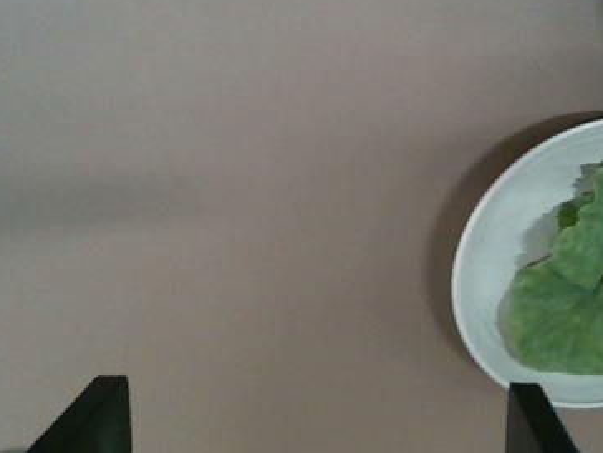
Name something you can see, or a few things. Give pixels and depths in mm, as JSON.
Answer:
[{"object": "lettuce", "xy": [587, 296], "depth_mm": 397}]

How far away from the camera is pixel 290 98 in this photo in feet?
1.179

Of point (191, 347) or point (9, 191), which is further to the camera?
point (191, 347)

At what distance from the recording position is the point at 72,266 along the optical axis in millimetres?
403

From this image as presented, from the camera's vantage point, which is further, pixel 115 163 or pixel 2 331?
pixel 2 331

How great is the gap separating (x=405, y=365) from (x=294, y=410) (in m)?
0.082

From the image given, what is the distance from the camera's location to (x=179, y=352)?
1.409ft

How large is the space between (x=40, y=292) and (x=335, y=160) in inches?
7.80

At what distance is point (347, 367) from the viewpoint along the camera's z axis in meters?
0.435

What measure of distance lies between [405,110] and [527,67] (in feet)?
0.244

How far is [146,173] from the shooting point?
1.240ft

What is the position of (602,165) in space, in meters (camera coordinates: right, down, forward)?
(0.179, -0.036, 0.365)

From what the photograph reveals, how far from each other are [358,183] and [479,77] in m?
0.093

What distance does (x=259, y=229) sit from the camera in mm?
393

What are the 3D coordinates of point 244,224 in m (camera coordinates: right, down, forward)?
(-0.034, -0.002, 0.392)

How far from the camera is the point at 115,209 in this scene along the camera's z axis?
0.388 m

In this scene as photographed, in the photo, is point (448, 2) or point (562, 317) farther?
point (562, 317)

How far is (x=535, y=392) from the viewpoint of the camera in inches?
5.57
